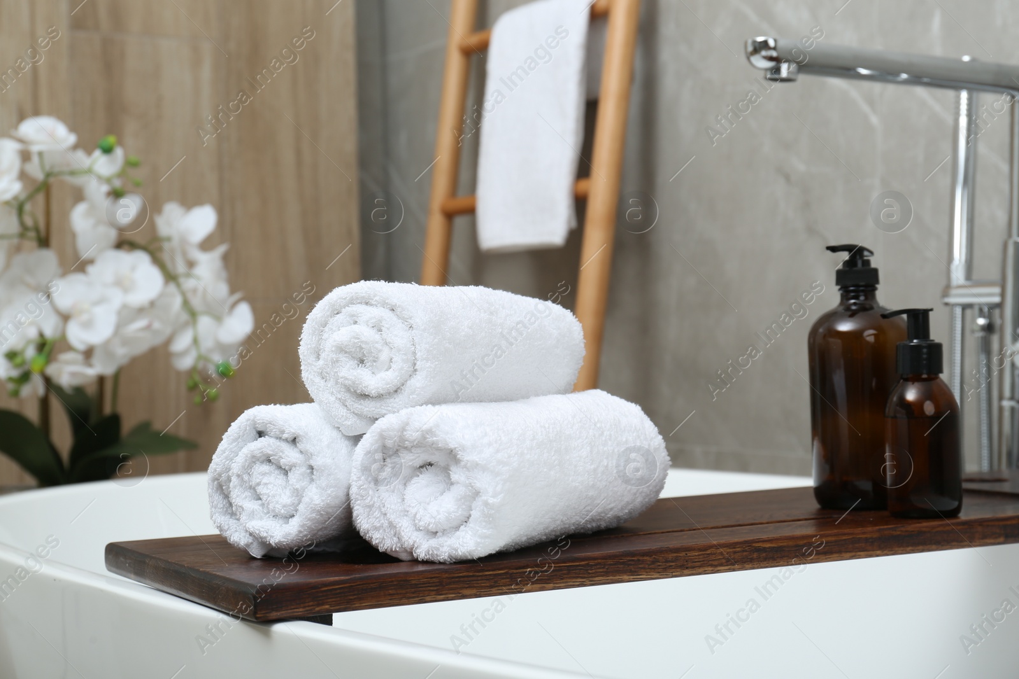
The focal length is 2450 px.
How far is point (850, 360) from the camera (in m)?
1.852
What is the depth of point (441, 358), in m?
1.693
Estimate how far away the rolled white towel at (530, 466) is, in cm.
166.8
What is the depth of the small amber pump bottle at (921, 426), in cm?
179.4
